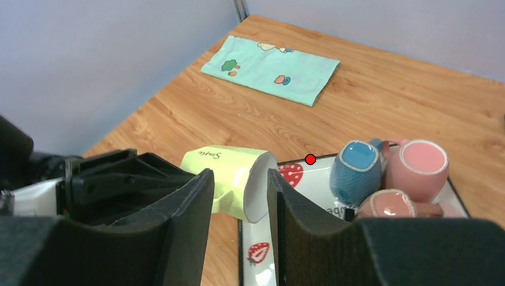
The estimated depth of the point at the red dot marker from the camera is 19.3 inches.
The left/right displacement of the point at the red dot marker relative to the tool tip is 4.7 inches to the right.
